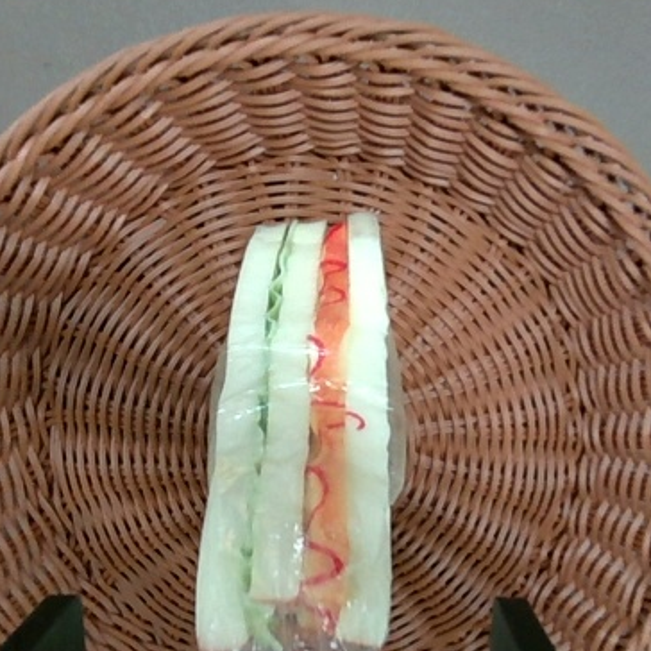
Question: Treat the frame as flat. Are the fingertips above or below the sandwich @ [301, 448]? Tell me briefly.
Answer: The fingertips appear below the sandwich @ [301, 448] in the frame.

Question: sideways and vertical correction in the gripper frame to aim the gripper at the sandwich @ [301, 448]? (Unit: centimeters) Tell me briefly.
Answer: Move 0.1 cm to the right and 3.1 cm up.

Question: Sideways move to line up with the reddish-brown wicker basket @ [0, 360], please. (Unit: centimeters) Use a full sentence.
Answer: The lateral move that lines the hand up with the reddish-brown wicker basket @ [0, 360] is 11.6 cm to the left.

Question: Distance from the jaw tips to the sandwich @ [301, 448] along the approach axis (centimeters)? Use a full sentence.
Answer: Projected onto the approach axis, the distance from the fingertips to the sandwich @ [301, 448] comes to 3.1 cm.

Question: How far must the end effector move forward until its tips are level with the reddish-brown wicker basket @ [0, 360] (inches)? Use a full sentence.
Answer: The remaining forward travel before the fingers are even with the reddish-brown wicker basket @ [0, 360] is 4.2 in.

